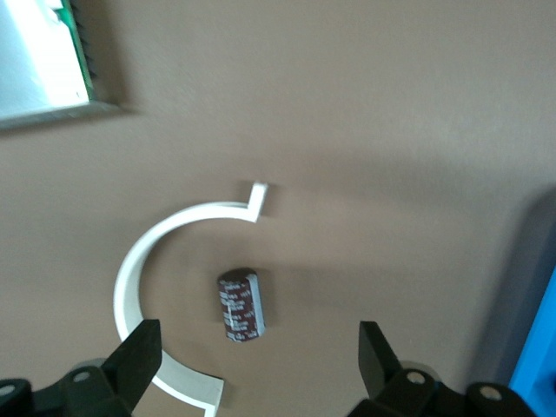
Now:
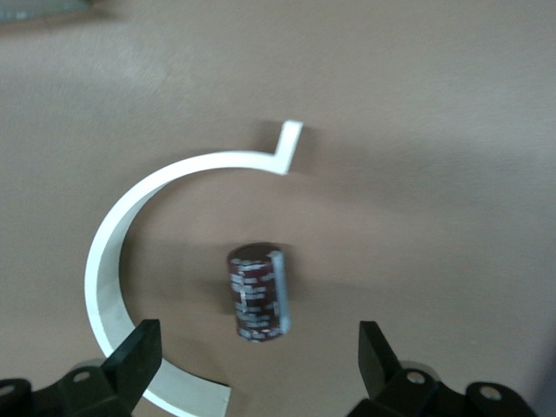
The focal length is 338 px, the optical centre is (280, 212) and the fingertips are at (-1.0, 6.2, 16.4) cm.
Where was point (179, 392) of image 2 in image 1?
[183, 382]
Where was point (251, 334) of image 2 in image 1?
[235, 335]
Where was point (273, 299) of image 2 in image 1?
[250, 310]
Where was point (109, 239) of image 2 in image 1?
[132, 268]
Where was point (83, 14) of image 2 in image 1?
[114, 112]
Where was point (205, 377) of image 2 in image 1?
[203, 372]
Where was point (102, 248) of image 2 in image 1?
[127, 274]
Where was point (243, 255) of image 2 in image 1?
[228, 278]
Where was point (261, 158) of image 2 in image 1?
[238, 210]
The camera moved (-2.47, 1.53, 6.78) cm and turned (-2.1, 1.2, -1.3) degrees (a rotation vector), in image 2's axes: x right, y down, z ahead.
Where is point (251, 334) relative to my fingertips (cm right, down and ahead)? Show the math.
In image 1: (235, 335)
Lens distortion: small
Corrected for the turn = (235, 335) rotated by (2.1, -1.2, 1.3) degrees = (226, 320)
Parallax in x = 226 − 251 = -25 px
Pixels from centre = 226 − 280 = -54 px
Depth = (focal length × move right − pixels from centre × move ahead) ÷ parallax = (338 × (-2.47) − (-54) × 6.78) ÷ (-25) = (-834.86 − (-366.12)) ÷ (-25) = -468.74 ÷ (-25) = 18.7 cm
Right of the camera = (x − centre x) × depth ÷ focal length = (251 − 280) × 18.7 ÷ 338 = -1.6 cm
Down from the camera = (y − centre y) × depth ÷ focal length = (334 − 212) × 18.7 ÷ 338 = 6.7 cm
From the fingertips = (right, down, depth) − fingertips = (-1.6, 6.7, 18.7) − (-1.0, 6.2, 16.4) = (-0.6, 0.5, 2.3) cm
If I closed now, would that point be between the fingertips? no
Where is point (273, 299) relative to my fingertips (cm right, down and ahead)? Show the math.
In image 1: (250, 310)
Lens distortion: small
Corrected for the turn = (250, 310) rotated by (2.1, -1.2, 1.3) degrees = (241, 296)
Parallax in x = 241 − 273 = -32 px
Pixels from centre = 241 − 280 = -39 px
Depth = (focal length × move right − pixels from centre × move ahead) ÷ parallax = (338 × (-2.47) − (-39) × 6.78) ÷ (-32) = (-834.86 − (-264.42)) ÷ (-32) = -570.44 ÷ (-32) = 17.8 cm
Right of the camera = (x − centre x) × depth ÷ focal length = (273 − 280) × 17.8 ÷ 338 = -0.4 cm
Down from the camera = (y − centre y) × depth ÷ focal length = (299 − 212) × 17.8 ÷ 338 = 4.6 cm
From the fingertips = (right, down, depth) − fingertips = (-0.4, 4.6, 17.8) − (-1.0, 6.2, 16.4) = (0.6, -1.6, 1.4) cm
If I closed now, would that point be between the fingertips? no
